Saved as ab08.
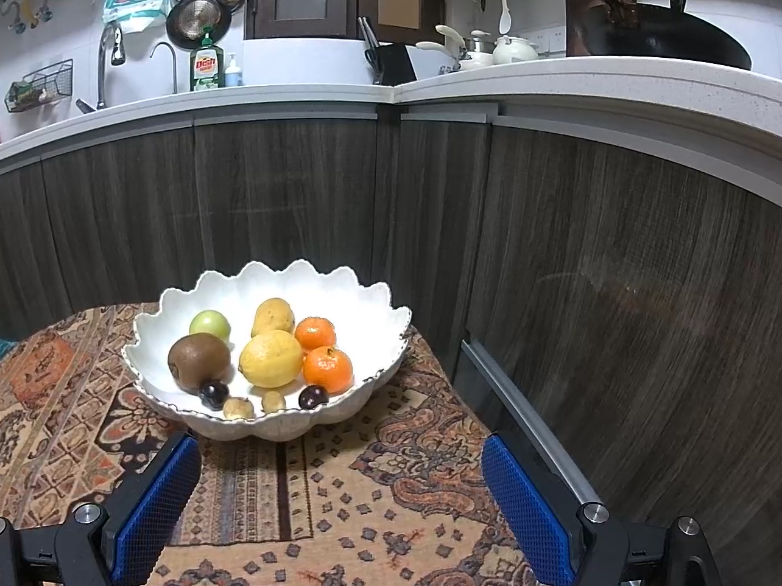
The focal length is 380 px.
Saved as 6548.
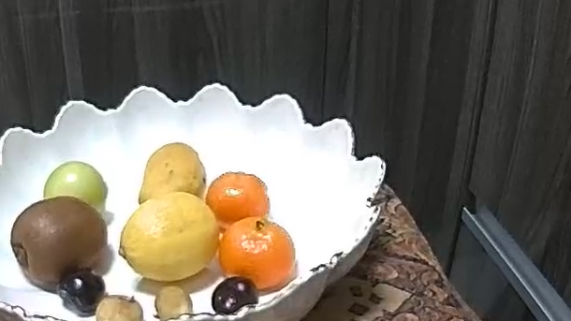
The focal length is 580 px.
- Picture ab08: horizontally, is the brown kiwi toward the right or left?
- Left.
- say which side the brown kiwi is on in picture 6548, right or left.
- Left.
